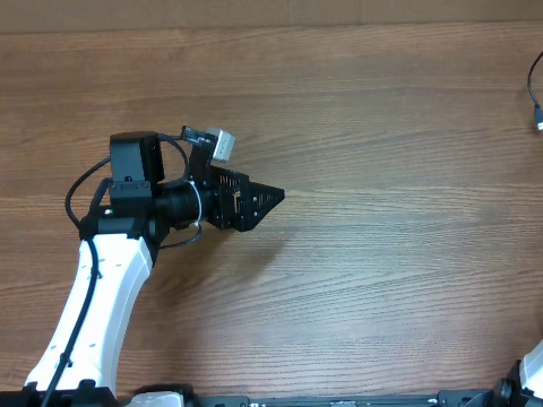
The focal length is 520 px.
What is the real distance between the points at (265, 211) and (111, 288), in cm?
25.6
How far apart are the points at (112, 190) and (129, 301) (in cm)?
15.4
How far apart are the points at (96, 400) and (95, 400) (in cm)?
0.1
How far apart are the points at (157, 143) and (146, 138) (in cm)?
1.9
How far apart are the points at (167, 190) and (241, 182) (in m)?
0.093
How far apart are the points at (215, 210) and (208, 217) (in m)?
0.019
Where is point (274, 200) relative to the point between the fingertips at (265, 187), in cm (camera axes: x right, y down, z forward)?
1.7, 2.0, -5.1
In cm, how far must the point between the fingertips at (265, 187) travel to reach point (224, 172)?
6.6
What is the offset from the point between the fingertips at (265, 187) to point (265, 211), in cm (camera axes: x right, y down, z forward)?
0.6, 3.6, -6.2
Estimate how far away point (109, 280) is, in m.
0.496
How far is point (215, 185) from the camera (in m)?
0.669
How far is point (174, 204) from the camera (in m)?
0.654
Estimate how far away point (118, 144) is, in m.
0.596
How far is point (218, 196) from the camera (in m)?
0.667
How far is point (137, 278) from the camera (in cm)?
53.8
